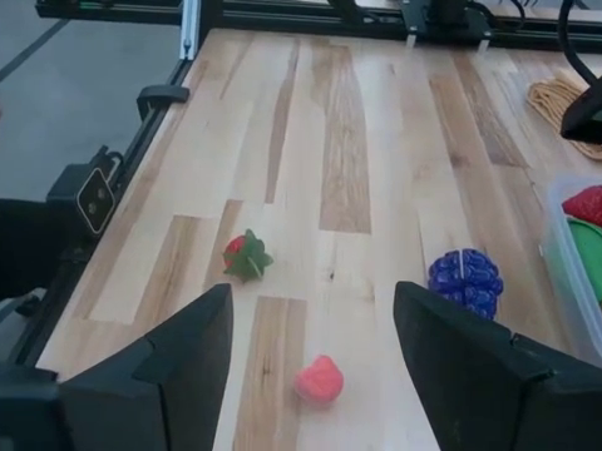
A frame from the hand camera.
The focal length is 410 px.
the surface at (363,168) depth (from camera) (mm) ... 426
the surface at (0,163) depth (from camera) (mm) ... 1679
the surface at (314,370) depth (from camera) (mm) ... 251
